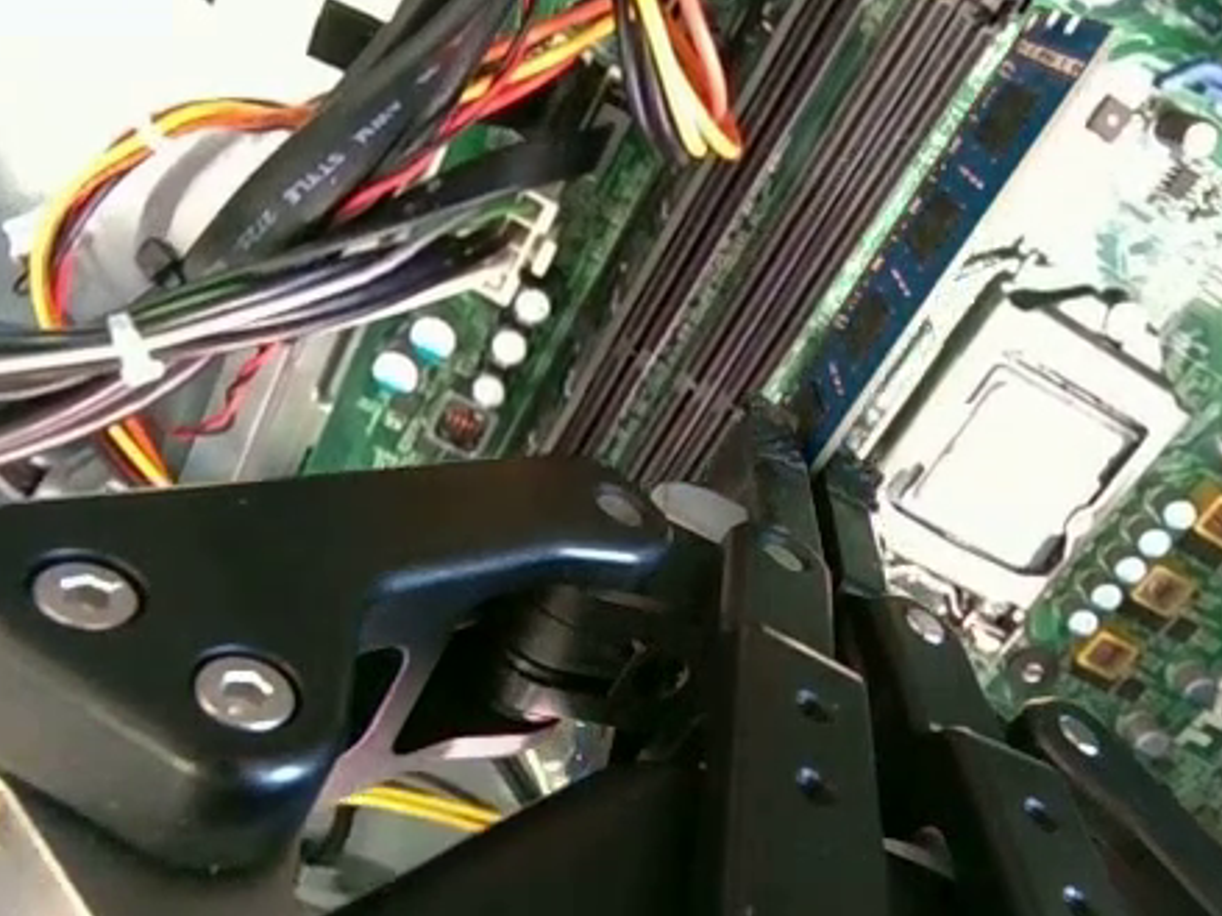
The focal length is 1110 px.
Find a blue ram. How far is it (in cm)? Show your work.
Location: (961, 179)
Edges: (807, 420), (1076, 18)
Apparent size = √((1076 − 807)² + (420 − 18)²) = 484 px
Actual size ≈ 7.2 cm
Distance = focal length × actual size / apparent size = 1110 × 7.2 / 484 = 16.5 cm
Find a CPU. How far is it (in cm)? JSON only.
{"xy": [1014, 463], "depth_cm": 21.0}
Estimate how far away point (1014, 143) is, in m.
0.161
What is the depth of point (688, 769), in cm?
8.9
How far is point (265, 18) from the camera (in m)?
0.132
